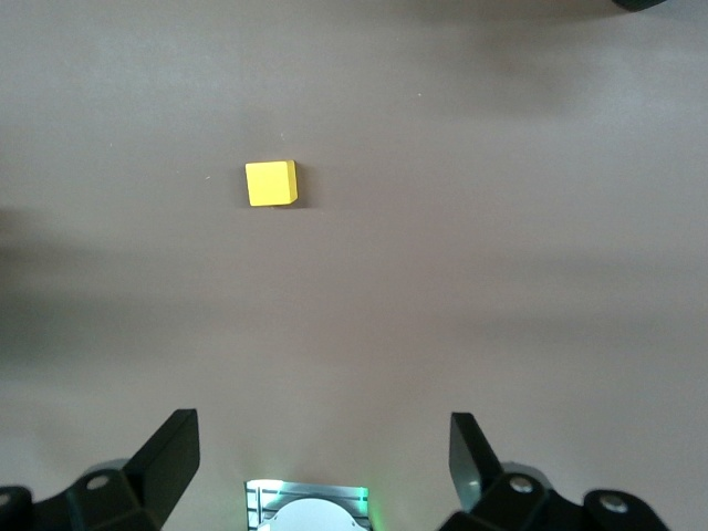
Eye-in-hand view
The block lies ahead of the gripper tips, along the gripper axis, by 355 mm.
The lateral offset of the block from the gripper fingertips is 86 mm to the left.
